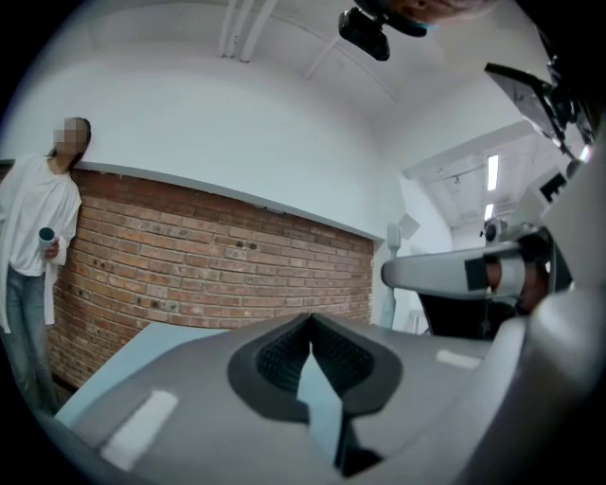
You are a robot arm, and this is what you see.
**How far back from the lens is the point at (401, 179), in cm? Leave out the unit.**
111.0

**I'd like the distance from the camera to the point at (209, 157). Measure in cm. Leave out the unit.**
53.5

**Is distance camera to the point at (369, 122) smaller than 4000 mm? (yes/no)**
yes

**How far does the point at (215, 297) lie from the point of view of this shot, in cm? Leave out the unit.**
58.3

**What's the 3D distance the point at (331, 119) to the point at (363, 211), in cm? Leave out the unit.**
90.0

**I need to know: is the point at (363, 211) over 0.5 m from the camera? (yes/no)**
yes

